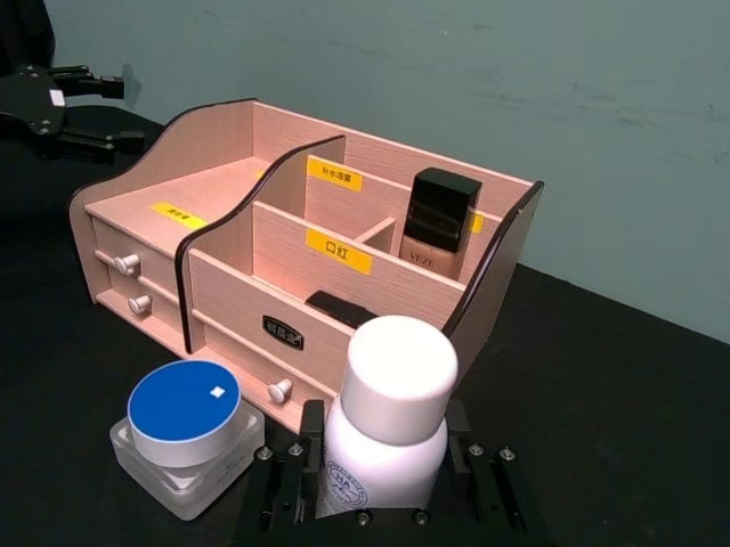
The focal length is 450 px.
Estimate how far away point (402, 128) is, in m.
0.525
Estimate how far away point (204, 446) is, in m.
0.209
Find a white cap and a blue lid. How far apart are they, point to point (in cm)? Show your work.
White cap: pixel (404, 364), depth ≈ 12.9 cm
Blue lid: pixel (186, 399), depth ≈ 22.3 cm
Difference in the image plane ≈ 10.6 cm
Depth difference = 22.3 − 12.9 = 9.4 cm
Distance = √(difference in the image plane² + depth difference²) = √(10.6² + 9.4²) = 14.2 cm
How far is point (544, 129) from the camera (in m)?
0.441
